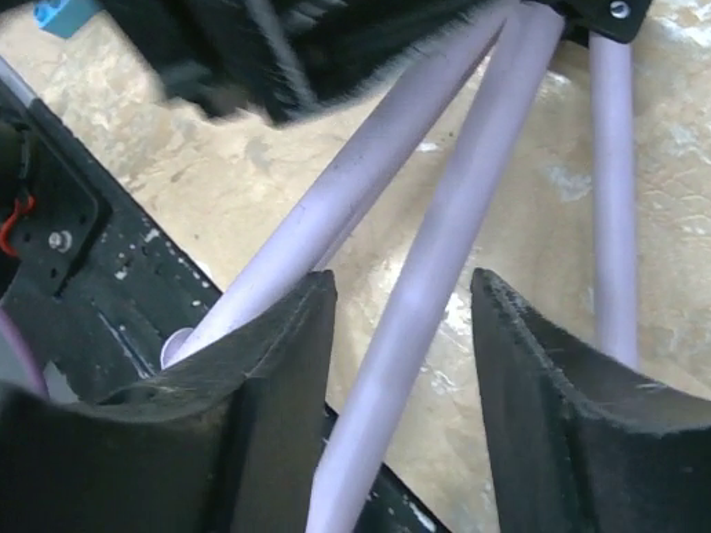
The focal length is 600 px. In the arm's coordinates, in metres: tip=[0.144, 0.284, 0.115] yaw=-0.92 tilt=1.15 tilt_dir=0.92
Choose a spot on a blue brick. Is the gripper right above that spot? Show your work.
Blue brick: pixel (64, 15)
Spot straight below the gripper: (526, 336)
Offset right in the image: about -0.292 m
Offset up in the image: about 0.215 m
Image right, in the arm's axes = (cos(yaw), sin(yaw)) = (cos(-0.92), sin(-0.92)) = (0.606, -0.796)
Image up, in the arm's axes = (-sin(yaw), cos(yaw)) = (0.796, 0.606)
Move = offset right * image right + offset up * image up = -0.292 * (0.606, -0.796) + 0.215 * (0.796, 0.606) = (-0.006, 0.363) m
Goal = tip + move = (0.144, 0.284) + (-0.006, 0.363) = (0.138, 0.647) m
Distance to move = sqrt((-0.006)^2 + 0.363^2) = 0.363 m
Lined up (within 0.02 m)? 0.363 >= 0.02, so no
